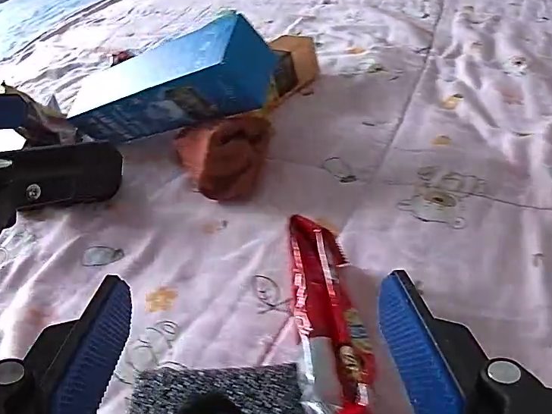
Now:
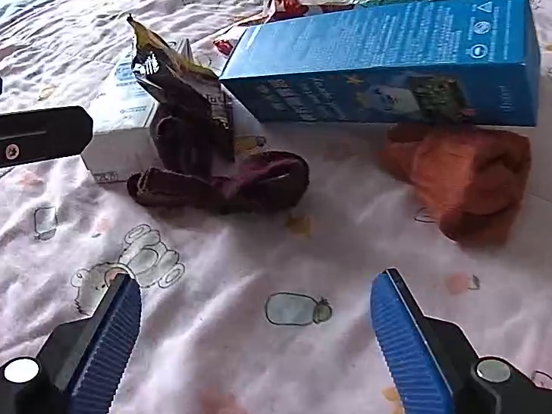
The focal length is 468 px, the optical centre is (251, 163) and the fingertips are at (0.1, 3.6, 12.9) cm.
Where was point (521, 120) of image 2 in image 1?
[250, 105]
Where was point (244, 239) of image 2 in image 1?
[74, 219]
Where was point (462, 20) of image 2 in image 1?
[197, 43]
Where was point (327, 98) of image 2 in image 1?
[129, 118]
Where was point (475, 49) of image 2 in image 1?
[198, 61]
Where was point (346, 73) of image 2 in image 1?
[130, 97]
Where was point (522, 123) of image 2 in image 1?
[252, 107]
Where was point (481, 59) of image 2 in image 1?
[199, 67]
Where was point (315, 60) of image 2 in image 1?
[116, 92]
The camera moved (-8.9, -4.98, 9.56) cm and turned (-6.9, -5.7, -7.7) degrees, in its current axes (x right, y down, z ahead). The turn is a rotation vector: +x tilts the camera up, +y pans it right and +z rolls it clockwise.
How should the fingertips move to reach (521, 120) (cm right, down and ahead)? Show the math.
Match in image 1: (250, 105)
Lens distortion: too large to triangulate
Depth ≈ 19.0 cm
Right of the camera ≈ 12.5 cm
Down from the camera ≈ -2.0 cm
From the fingertips = (right, down, depth) − fingertips = (12.5, -2.0, 19.0) − (0.1, 3.6, 12.9) = (12.4, -5.6, 6.1) cm
Is that point where the fingertips would close? no
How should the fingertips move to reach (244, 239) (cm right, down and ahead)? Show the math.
Match in image 1: (74, 219)
Lens distortion: too large to triangulate
Depth ≈ 22.5 cm
Right of the camera = (x − centre x) × depth ÷ focal length = (244 − 251) × 22.5 ÷ 468 = -0.3 cm
Down from the camera = (y − centre y) × depth ÷ focal length = (239 − 163) × 22.5 ÷ 468 = 3.7 cm
From the fingertips = (right, down, depth) − fingertips = (-0.3, 3.7, 22.5) − (0.1, 3.6, 12.9) = (-0.4, 0.1, 9.6) cm
Is that point where the fingertips would close? no
